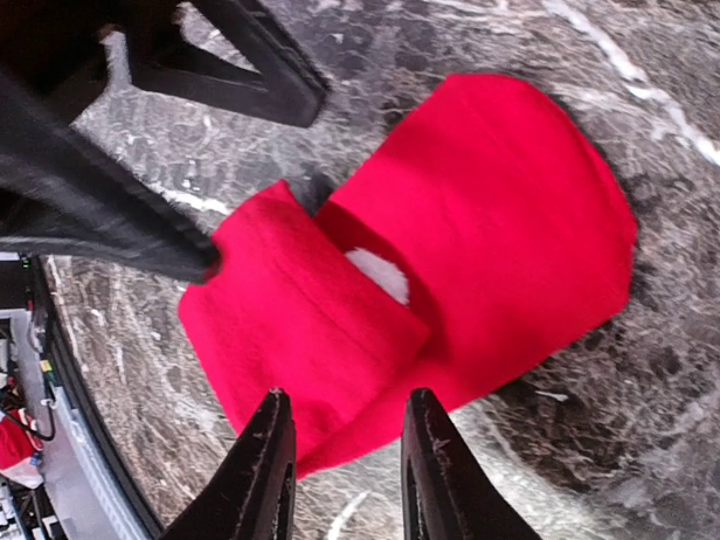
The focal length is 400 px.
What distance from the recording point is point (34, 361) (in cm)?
42.6

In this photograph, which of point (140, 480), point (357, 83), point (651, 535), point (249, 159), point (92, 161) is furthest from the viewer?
point (140, 480)

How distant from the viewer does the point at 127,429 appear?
24.3cm

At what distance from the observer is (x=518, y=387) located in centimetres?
10.3

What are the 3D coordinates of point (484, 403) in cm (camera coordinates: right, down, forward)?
(3.6, 3.9, 10.9)

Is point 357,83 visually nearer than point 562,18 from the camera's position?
No

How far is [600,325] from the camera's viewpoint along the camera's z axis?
0.299 ft

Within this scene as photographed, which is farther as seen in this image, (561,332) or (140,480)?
(140,480)

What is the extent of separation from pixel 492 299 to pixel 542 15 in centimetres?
8.6

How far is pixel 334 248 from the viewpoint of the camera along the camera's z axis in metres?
0.118

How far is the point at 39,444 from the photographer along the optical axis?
463 millimetres

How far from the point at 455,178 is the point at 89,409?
14.42 inches

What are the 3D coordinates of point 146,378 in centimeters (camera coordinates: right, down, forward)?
(-13.2, 6.7, 21.9)

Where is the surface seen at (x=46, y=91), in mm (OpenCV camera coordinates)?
(-89, -51, 82)

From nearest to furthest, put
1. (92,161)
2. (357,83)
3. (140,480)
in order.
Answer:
(92,161) < (357,83) < (140,480)

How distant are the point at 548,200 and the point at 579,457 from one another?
2.80 inches

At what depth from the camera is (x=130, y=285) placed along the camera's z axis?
0.744 feet

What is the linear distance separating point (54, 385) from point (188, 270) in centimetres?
44.9

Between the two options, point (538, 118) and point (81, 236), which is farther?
point (538, 118)

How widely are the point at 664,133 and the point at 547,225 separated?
0.138 feet

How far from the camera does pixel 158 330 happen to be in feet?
0.676

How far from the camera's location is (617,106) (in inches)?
3.38

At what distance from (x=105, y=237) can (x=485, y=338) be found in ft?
0.313
